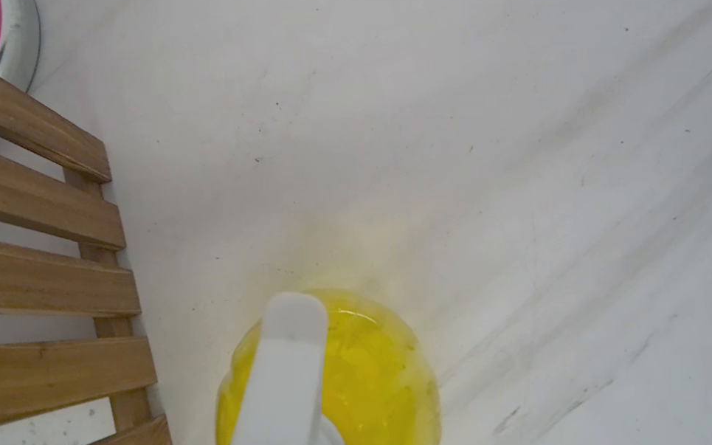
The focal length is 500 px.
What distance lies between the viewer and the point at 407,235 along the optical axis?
267 mm

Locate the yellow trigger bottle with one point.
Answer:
(367, 402)

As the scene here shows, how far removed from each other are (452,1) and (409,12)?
25 mm

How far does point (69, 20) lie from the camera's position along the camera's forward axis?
0.304 m

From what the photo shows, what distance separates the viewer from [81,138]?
257 millimetres

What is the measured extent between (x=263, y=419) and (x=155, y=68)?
262 mm

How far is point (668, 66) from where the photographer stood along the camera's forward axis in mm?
277

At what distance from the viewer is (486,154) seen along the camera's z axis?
0.273m

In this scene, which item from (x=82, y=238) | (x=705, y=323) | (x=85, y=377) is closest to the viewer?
(x=85, y=377)

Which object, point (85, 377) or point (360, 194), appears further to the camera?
point (360, 194)

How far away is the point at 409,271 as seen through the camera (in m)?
0.263

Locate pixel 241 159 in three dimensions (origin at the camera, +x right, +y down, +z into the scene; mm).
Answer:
(-67, -34, 280)

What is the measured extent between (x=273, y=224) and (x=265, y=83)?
3.13 inches

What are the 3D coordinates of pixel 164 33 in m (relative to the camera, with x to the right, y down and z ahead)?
(-0.121, -0.110, 0.299)

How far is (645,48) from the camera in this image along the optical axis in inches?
11.00

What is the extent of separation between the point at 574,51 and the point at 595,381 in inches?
6.44

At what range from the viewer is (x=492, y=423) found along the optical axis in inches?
9.79

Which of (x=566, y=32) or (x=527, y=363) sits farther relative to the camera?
(x=566, y=32)
